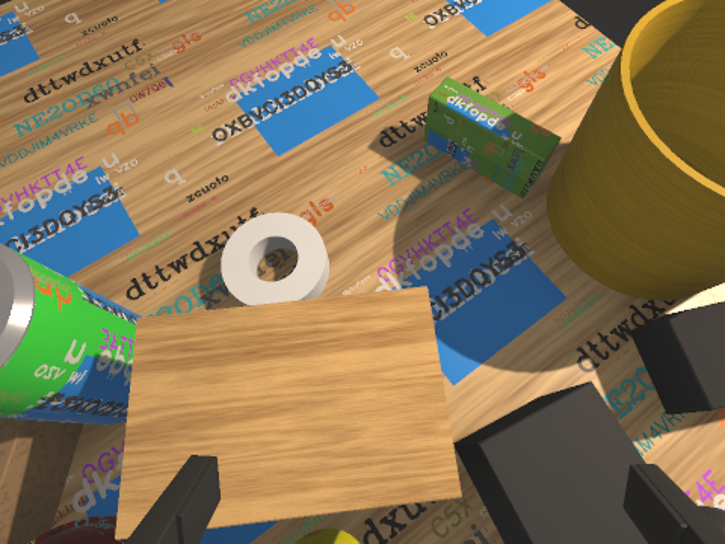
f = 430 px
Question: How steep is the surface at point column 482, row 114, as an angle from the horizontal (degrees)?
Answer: 1°

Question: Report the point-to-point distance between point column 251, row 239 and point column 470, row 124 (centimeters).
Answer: 16.3 cm

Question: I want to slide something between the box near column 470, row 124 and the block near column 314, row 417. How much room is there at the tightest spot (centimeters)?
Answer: 13.1 cm

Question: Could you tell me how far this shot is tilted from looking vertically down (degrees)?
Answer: 22°

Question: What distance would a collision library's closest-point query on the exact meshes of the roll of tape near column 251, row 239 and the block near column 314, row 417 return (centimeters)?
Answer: 2.5 cm

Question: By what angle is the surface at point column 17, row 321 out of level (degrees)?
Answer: 44°

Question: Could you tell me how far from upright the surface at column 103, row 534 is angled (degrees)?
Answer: 23°

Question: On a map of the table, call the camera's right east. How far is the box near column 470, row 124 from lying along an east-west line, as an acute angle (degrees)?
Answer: 38°

